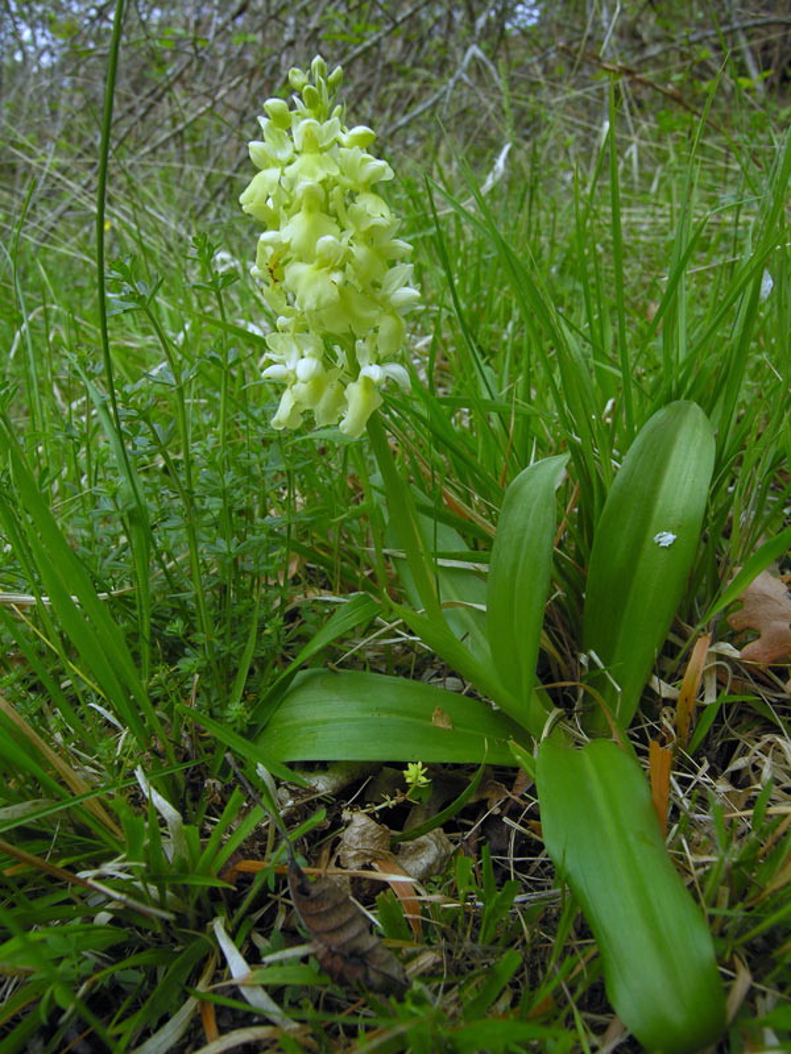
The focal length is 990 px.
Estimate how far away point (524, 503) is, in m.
0.260
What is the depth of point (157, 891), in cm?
22.2
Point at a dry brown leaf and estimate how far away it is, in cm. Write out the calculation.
Pixel: (343, 936)
Endpoints: (289, 864), (397, 994)
Size in pixels = √((397 − 289)² + (994 − 864)²) = 169 px
Actual size ≈ 3.6 cm
Distance from the camera = focal length × actual size / size in pixels = 990 × 3.6 / 169 = 21.1 cm
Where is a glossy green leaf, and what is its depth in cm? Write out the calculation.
Pixel: (646, 552)
Endpoints: (601, 726), (683, 402)
Size in pixels = √((683 − 601)² + (726 − 402)²) = 334 px
Actual size ≈ 9.0 cm
Distance from the camera = focal length × actual size / size in pixels = 990 × 9.0 / 334 = 26.7 cm
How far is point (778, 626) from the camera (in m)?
0.275
